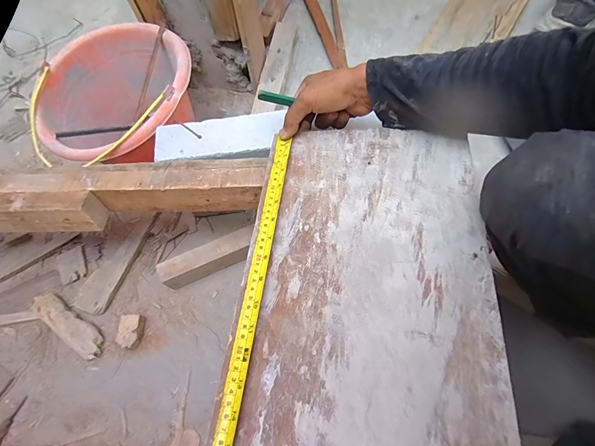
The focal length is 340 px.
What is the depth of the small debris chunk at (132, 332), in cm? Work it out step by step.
Endpoints: (130, 314), (130, 349)
Real size ≈ 6.4 cm
Size in the image = 349 − 314 = 35 px
Depth = focal length × real size ÷ size in the image = 340 × 6.4 ÷ 35 = 62.2 cm
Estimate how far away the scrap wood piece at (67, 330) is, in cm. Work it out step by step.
Endpoints: (34, 297), (100, 353)
Real size ≈ 15.9 cm
Size in the image = √((100 − 34)² + (353 − 297)²) = 87 px
Depth = focal length × real size ÷ size in the image = 340 × 15.9 ÷ 87 = 62.1 cm
